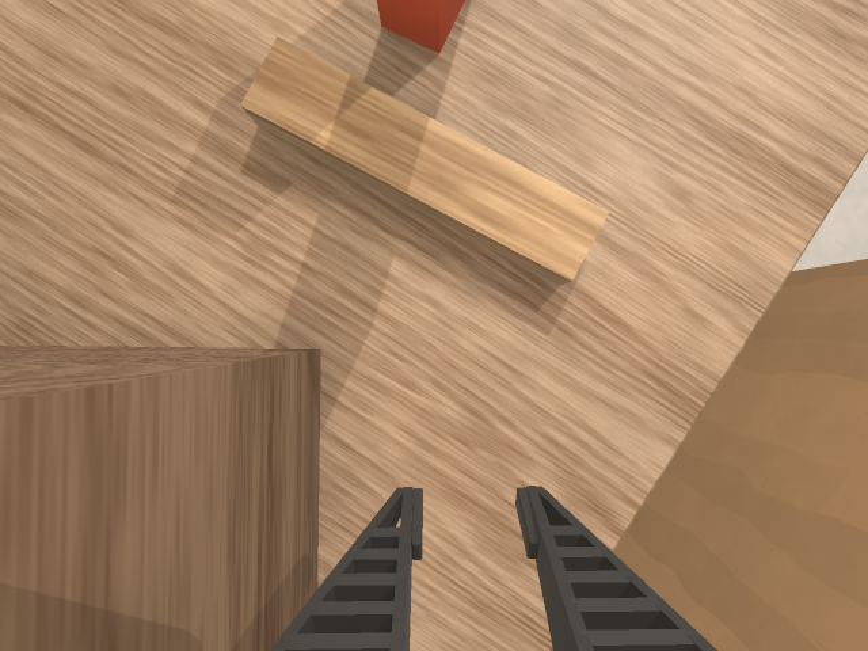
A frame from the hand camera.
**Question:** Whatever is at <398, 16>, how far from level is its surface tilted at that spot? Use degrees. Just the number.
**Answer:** 90

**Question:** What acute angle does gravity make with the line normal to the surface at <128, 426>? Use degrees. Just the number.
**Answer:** 90

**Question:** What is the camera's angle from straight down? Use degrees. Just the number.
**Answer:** 1

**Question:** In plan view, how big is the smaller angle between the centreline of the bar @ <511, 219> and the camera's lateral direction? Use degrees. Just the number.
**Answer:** 28

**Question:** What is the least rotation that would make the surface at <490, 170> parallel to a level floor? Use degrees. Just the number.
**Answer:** 0

